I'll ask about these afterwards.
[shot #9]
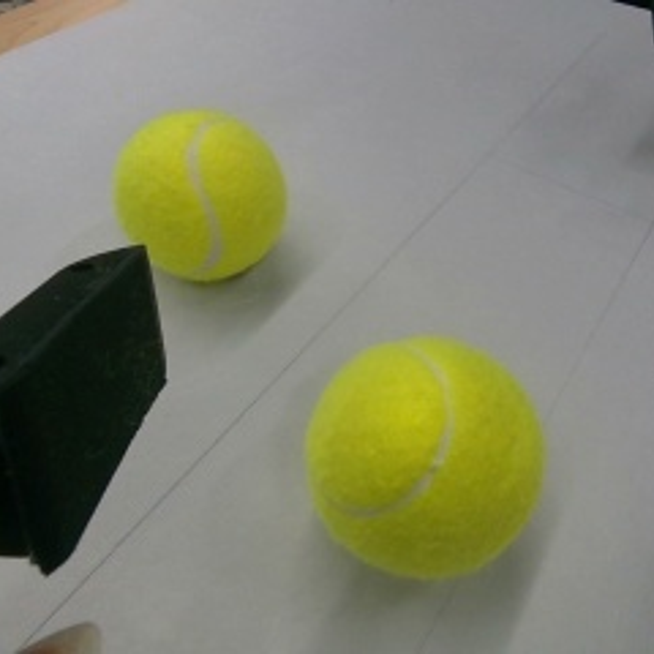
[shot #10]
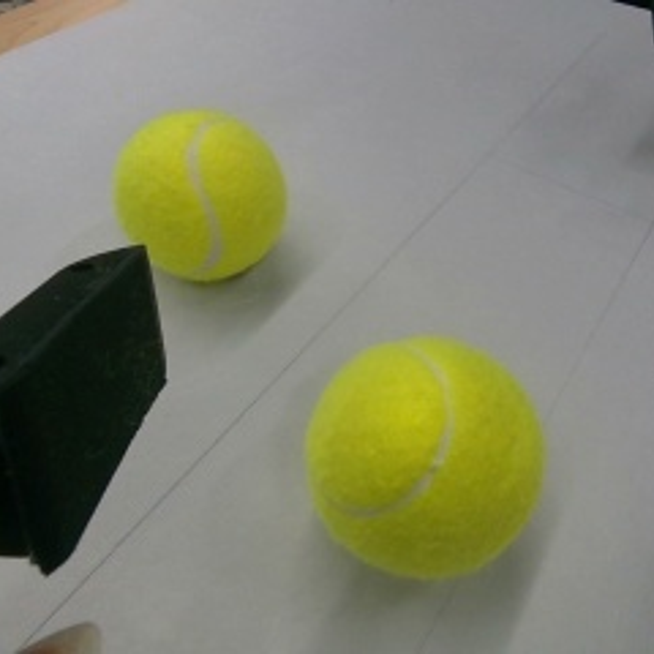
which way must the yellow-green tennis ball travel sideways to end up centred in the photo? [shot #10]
right
